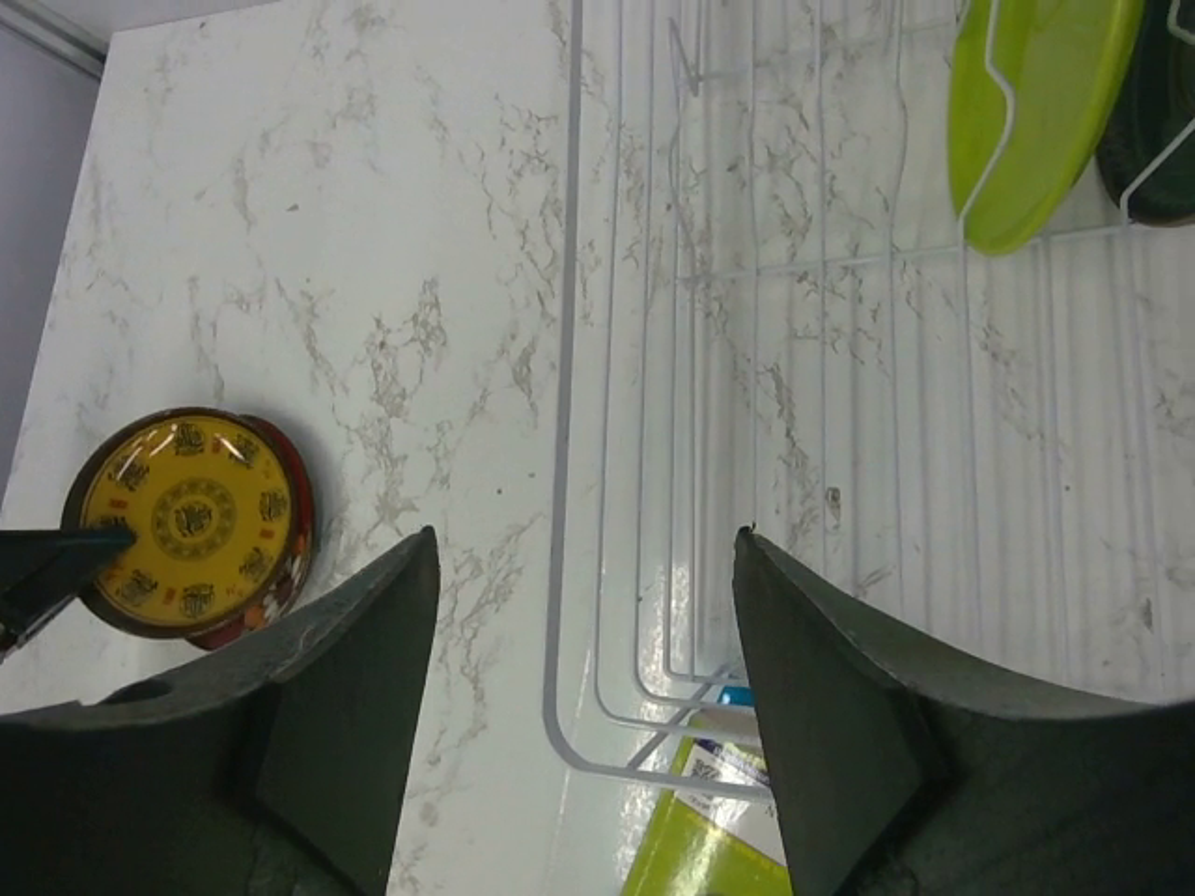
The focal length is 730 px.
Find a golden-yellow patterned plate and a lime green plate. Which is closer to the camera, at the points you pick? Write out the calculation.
Golden-yellow patterned plate: pixel (196, 476), depth: about 48.8 cm
Lime green plate: pixel (1065, 51), depth: about 22.8 cm
Compare the depths: 22.8 < 48.8
Closer to the camera: lime green plate
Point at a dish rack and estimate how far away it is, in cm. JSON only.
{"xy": [956, 428], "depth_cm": 32.5}
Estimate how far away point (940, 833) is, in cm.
6.4
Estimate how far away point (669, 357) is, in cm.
38.8
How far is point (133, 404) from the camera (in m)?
0.580
